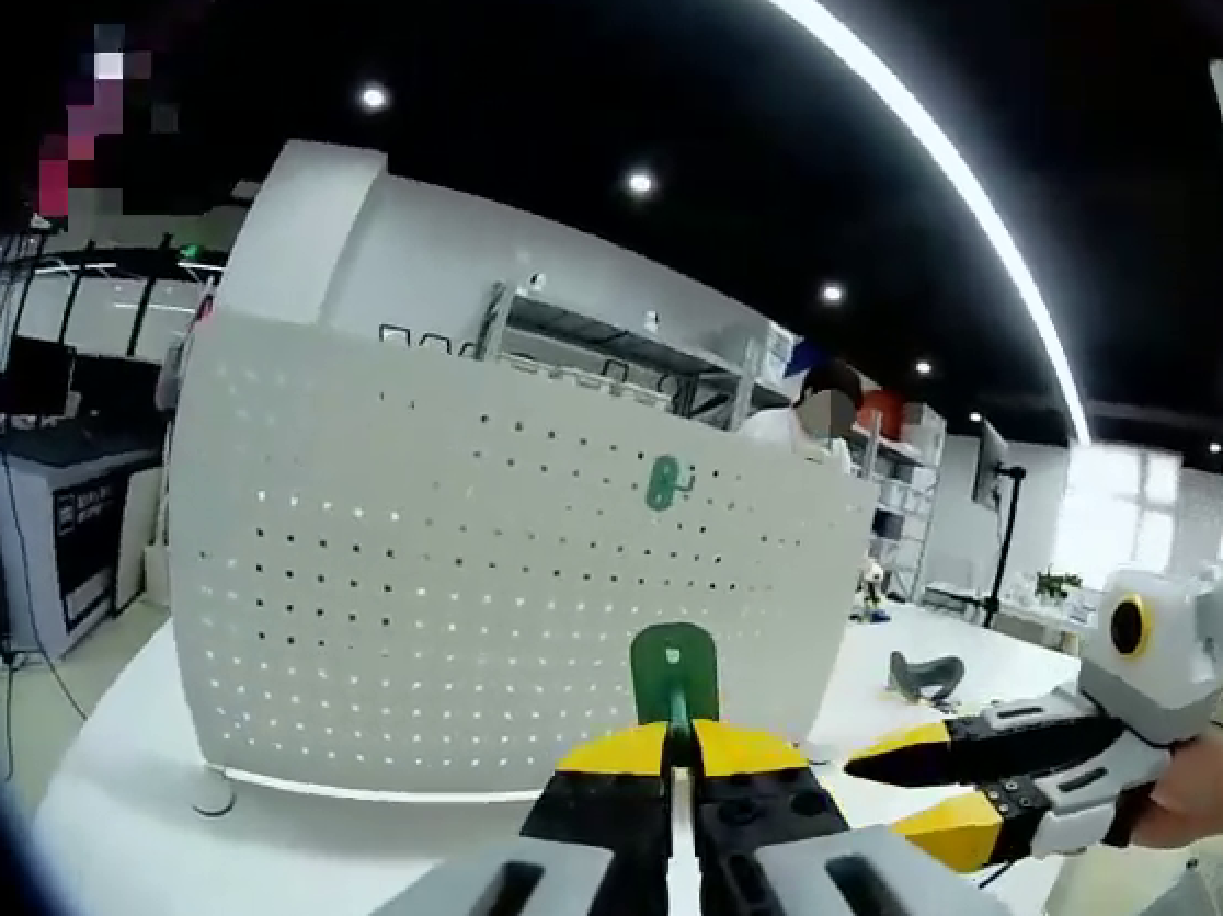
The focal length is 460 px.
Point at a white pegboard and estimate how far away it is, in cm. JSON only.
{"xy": [441, 584], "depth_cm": 30.2}
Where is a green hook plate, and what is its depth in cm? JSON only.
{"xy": [673, 676], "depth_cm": 12.6}
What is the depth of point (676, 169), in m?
2.282
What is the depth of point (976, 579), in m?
4.208
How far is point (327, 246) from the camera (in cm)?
162.1
